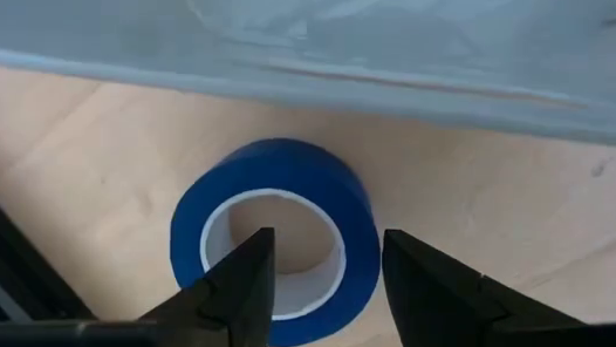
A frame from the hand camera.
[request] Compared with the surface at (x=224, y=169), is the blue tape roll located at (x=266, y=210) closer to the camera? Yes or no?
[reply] no
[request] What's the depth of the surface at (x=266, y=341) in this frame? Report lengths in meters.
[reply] 0.089
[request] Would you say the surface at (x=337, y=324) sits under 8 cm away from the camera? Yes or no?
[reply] no
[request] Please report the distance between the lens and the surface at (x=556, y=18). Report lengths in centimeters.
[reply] 10.2
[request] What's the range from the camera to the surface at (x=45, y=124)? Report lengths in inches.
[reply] 4.8
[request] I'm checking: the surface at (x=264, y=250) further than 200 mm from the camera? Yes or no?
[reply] no
